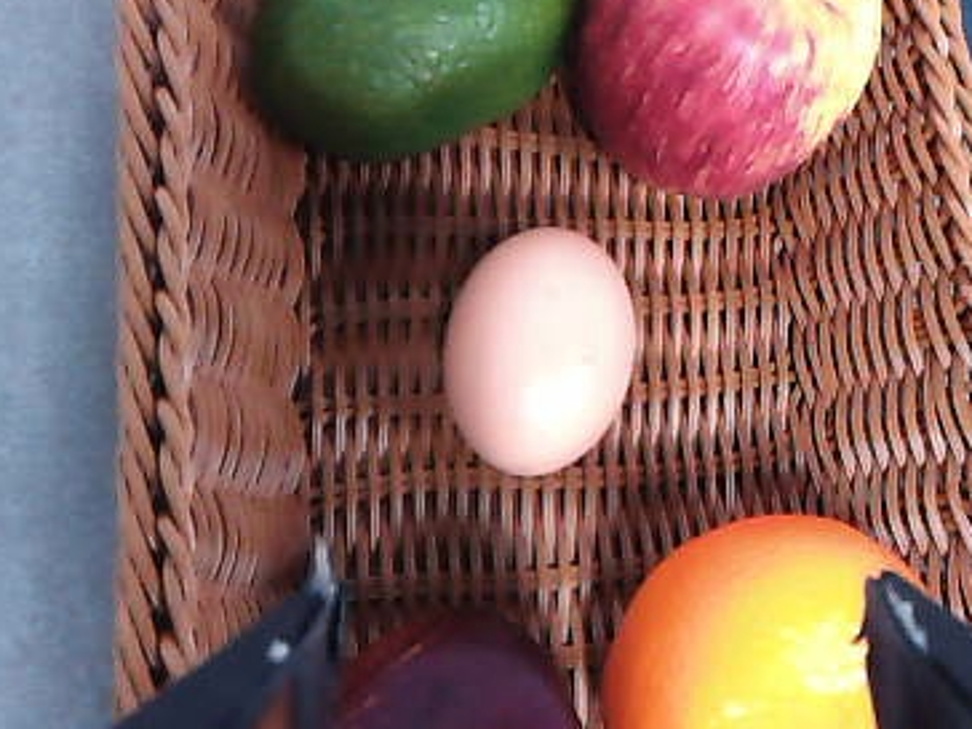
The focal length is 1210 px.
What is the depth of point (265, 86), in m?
0.27
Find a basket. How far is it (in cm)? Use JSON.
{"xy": [834, 356], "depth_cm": 31.6}
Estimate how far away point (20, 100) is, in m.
0.30
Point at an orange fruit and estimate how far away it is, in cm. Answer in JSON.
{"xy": [738, 708], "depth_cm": 23.7}
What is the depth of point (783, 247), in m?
0.33
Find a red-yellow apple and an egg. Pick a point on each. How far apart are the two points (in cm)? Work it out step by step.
Red-yellow apple: pixel (727, 44), depth ≈ 26.7 cm
Egg: pixel (543, 311), depth ≈ 26.9 cm
Gap in the image plane ≈ 7.2 cm
Depth gap = 26.9 − 26.7 = 0.2 cm
Straight-line distance = √(gap in the image plane² + depth gap²) = √(7.2² + 0.2²) = 7.2 cm
